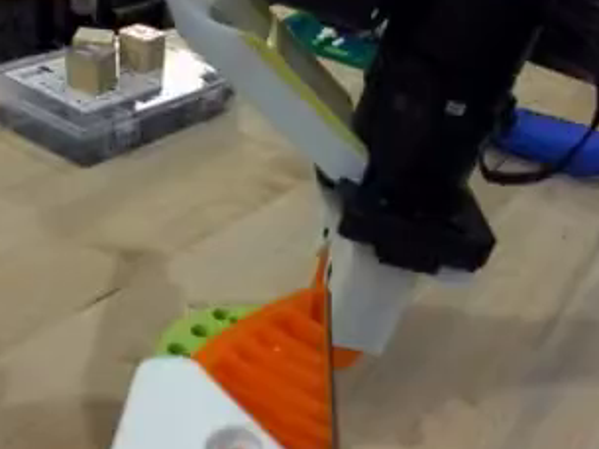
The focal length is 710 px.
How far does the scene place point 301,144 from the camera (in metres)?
0.295

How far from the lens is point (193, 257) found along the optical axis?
0.485 metres

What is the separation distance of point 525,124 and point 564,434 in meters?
0.375

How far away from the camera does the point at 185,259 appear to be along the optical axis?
0.481 m

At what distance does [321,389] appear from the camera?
0.121 meters

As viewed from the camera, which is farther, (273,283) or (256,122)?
(256,122)

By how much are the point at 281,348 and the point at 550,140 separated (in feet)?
1.993

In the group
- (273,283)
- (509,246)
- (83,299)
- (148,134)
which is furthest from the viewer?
(148,134)

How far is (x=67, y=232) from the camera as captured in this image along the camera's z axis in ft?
1.600

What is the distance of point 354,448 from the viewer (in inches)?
14.26

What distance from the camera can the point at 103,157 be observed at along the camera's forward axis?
580mm

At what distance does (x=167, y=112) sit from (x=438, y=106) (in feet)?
1.283

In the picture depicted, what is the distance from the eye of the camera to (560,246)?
570mm

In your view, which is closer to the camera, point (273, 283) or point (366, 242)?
point (366, 242)

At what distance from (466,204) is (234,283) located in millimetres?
196

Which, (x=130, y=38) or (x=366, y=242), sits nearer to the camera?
(x=366, y=242)

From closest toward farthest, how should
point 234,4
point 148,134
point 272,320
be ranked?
point 272,320 < point 234,4 < point 148,134

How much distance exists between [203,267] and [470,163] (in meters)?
0.231

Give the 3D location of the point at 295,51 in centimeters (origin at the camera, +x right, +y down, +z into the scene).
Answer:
(-0.1, -7.3, 31.0)

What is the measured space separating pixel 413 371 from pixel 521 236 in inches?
8.19

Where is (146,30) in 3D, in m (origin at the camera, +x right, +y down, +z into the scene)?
(-0.132, -0.167, 0.638)

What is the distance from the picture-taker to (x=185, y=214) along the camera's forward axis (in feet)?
1.734

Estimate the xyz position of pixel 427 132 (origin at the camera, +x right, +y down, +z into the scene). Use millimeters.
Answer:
(51, -36, 284)
